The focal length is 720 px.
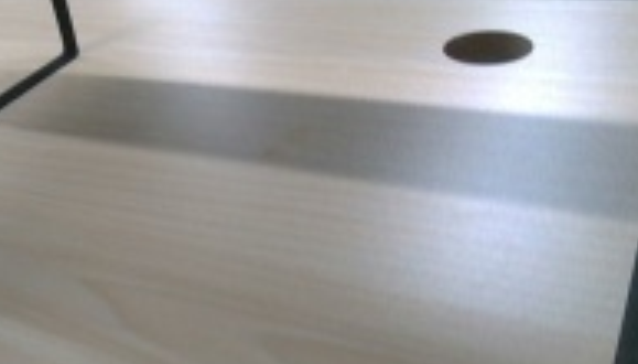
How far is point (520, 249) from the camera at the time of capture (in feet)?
0.94

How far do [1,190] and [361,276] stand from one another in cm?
19.3

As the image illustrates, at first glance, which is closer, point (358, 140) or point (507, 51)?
point (358, 140)

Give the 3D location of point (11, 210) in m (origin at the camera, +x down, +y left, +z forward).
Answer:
(0.014, 0.150, 0.334)

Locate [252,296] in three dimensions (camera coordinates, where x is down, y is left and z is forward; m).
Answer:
(0.044, 0.026, 0.274)

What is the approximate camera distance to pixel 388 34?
47.2 centimetres

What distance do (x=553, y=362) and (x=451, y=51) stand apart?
245mm

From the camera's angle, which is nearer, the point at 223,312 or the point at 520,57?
the point at 223,312

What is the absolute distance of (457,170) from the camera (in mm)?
335

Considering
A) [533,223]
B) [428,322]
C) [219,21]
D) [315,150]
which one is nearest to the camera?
[428,322]

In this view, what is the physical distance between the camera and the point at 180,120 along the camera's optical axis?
1.302 feet

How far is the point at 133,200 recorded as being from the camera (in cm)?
33.4

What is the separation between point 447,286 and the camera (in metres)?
0.27

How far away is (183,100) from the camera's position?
0.42 metres

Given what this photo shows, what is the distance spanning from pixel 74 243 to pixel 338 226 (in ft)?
0.38

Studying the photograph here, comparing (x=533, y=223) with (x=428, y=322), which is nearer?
(x=428, y=322)

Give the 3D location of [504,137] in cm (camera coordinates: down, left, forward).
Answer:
(-2.1, -8.5, 35.8)

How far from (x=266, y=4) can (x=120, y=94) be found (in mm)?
155

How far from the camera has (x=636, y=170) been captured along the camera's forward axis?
32.6 cm

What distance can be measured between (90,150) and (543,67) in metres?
0.25

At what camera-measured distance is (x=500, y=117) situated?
372mm

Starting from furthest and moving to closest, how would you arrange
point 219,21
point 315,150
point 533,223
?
point 219,21, point 315,150, point 533,223
